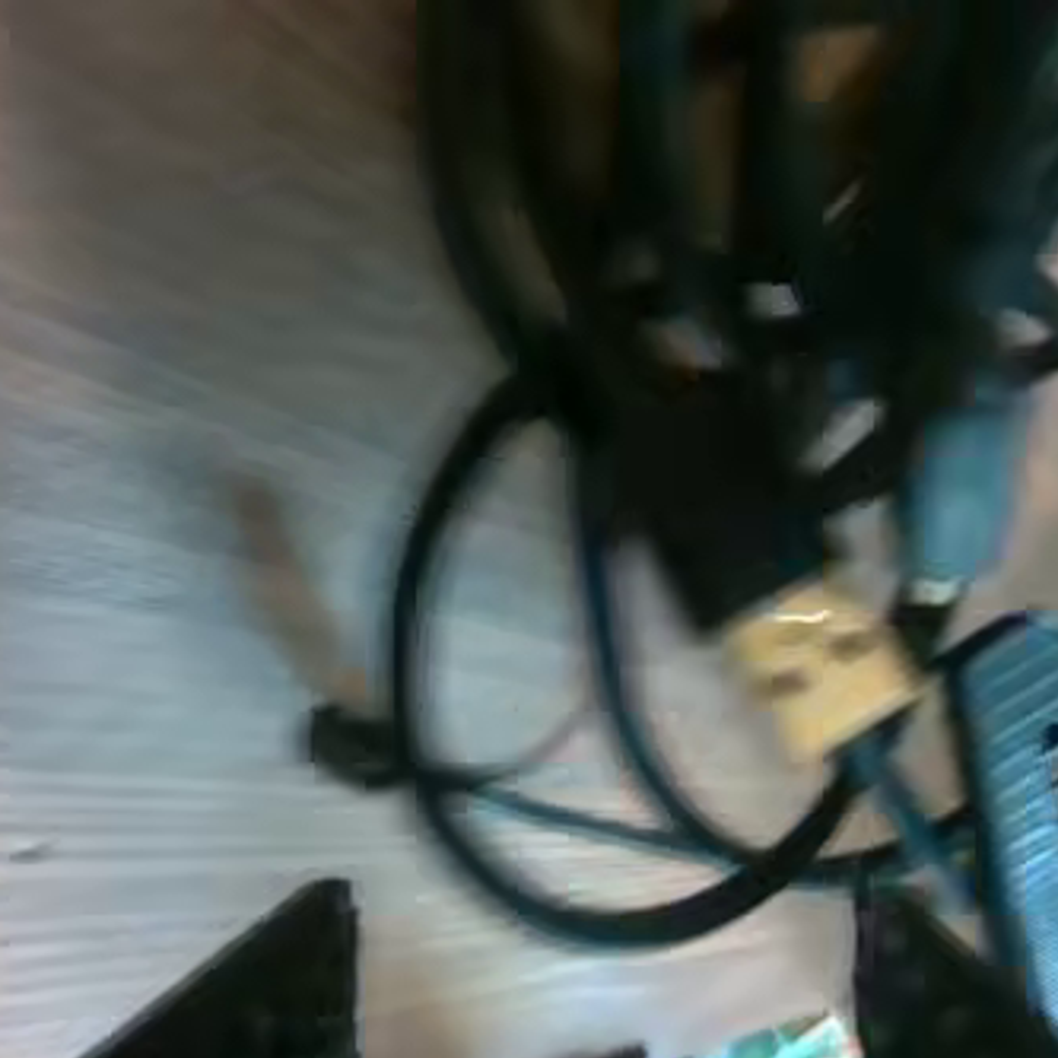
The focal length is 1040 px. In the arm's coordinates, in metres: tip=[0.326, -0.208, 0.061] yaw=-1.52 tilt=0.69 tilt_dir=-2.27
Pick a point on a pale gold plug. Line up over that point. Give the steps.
Pale gold plug: at (827, 675)
Where the gripper would land: (321, 449)
Gap right in the image ≈ 0.023 m
Gap up in the image ≈ 0.023 m (as if seen from straight overhead; perspective puts the point's pixel below the landing spot)
Image right, in the arm's axes = (cos(yaw), sin(yaw)) = (cos(-1.52), sin(-1.52)) = (0.051, -0.999)
Image up, in the arm's axes = (-sin(yaw), cos(yaw)) = (0.999, 0.051)
Move = gap right × image right + gap up × image up = 0.023 × (0.051, -0.999) + 0.023 × (0.999, 0.051) = (0.024, -0.022) m
Target = tip + move = (0.326, -0.208) + (0.024, -0.022) = (0.350, -0.230) m
Length of the move = √(0.024² + (-0.022)²) = 0.033 m
Lined up before moving (within 0.02 m)? 0.033 ≥ 0.02, so no
